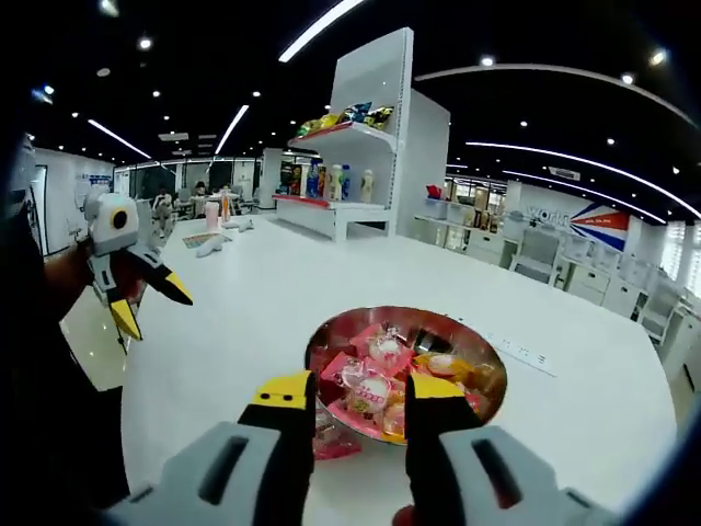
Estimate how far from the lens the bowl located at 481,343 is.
About 228 millimetres
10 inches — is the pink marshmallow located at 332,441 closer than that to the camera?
Yep
